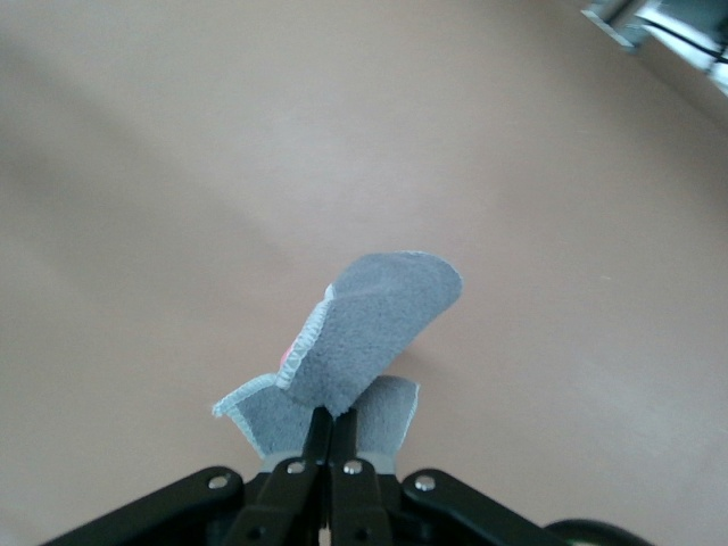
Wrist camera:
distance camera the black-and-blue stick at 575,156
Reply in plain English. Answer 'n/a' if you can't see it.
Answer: n/a
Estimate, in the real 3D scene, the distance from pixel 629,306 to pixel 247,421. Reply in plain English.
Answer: Just about 51.9 cm.
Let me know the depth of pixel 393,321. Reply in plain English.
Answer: I'd estimate 17.9 cm.
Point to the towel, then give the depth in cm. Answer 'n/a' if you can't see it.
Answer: 364,340, 17.1 cm
